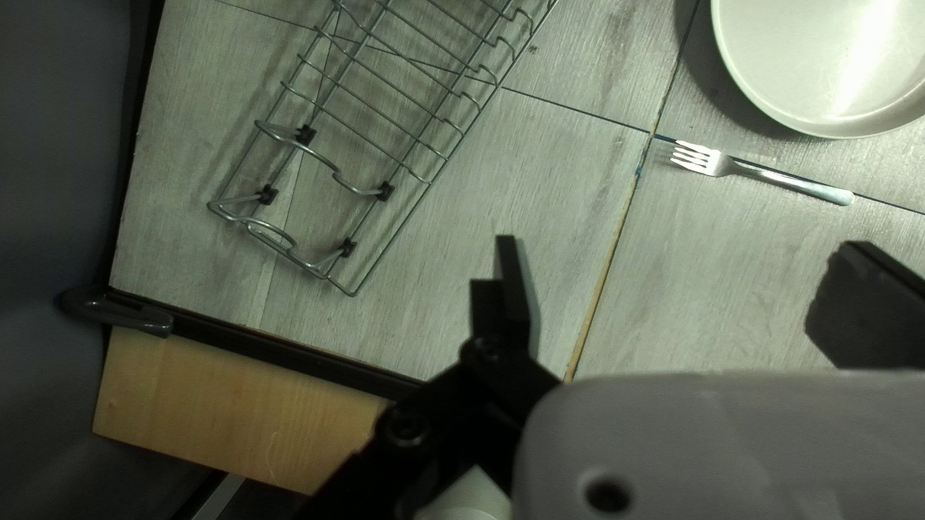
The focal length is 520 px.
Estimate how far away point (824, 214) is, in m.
0.489
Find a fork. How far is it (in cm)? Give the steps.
Location: (698, 158)
Opposite edges: (674, 152), (852, 202)
Size in pixels = √((852 − 674)² + (202 − 152)²) = 185 px
Actual size ≈ 17.3 cm
Depth = focal length × actual size ÷ size in pixels = 520 × 17.3 ÷ 185 = 48.6 cm
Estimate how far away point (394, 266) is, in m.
0.510
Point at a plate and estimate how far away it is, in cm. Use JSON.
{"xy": [824, 57], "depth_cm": 46.8}
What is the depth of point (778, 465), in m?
0.067
